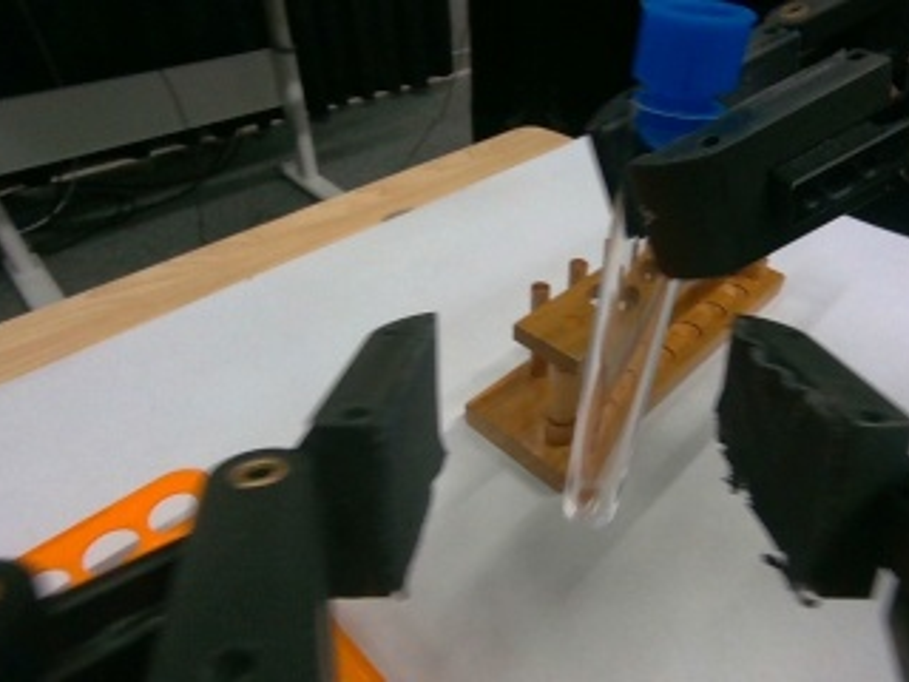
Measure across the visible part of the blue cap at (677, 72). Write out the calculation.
Actual size ≈ 1.7 cm
Opposite edges: (633, 65), (737, 82)
Size in the image = √((737 - 633)² + (82 - 65)²) = 105 px
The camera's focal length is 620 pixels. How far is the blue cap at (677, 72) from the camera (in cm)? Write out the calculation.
Distance = focal length · actual size / size in the image = 620 · 1.7 / 105 = 10.0 cm
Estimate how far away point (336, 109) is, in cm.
235.2
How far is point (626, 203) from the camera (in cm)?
11.1
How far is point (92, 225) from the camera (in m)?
1.68
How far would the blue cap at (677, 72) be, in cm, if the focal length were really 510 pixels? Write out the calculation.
Distance = focal length · actual size / size in the image = 510 · 1.7 / 105 = 8.3 cm
